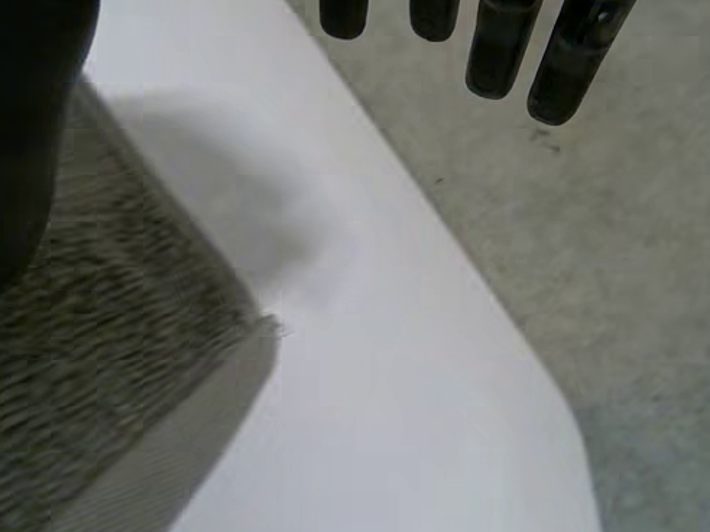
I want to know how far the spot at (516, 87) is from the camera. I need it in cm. The camera is 45.0 cm from the spot at (516, 87).
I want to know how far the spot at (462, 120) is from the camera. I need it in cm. The camera is 46.9 cm from the spot at (462, 120).
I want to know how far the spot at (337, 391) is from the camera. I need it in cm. The camera is 24.5 cm from the spot at (337, 391).
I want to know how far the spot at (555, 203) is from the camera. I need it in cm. The camera is 47.5 cm from the spot at (555, 203).
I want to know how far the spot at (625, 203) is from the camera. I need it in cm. The camera is 46.3 cm from the spot at (625, 203).
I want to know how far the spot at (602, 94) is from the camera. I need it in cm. The camera is 43.9 cm from the spot at (602, 94).
